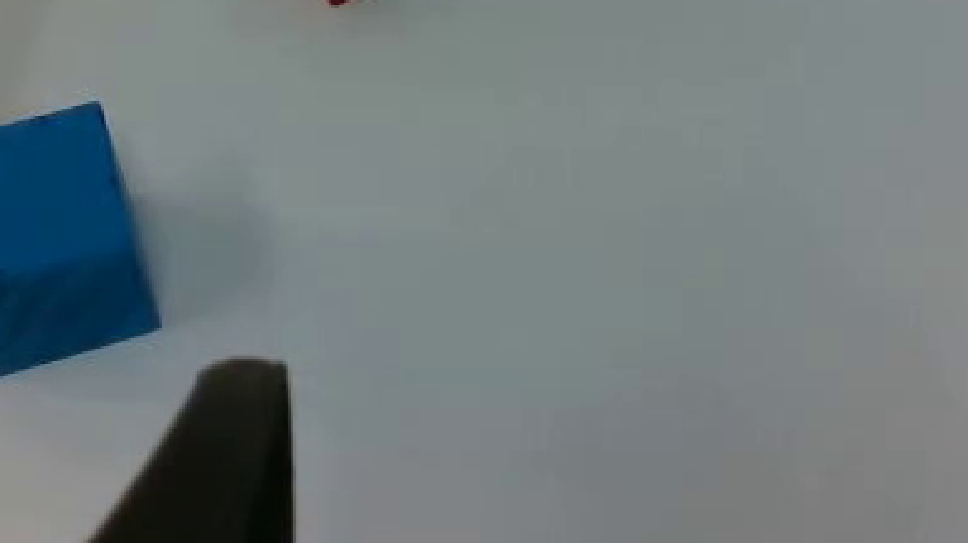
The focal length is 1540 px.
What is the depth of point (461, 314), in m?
0.438
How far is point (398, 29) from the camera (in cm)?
50.8
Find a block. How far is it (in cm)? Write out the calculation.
Position in the image: (46, 284)
Edges: (5, 124), (66, 354)
Apparent span = √((66 − 5)² + (354 − 124)²) = 238 px
Real span ≈ 6.7 cm
Depth = focal length × real span ÷ apparent span = 1540 × 6.7 ÷ 238 = 43.4 cm
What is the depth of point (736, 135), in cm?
47.3
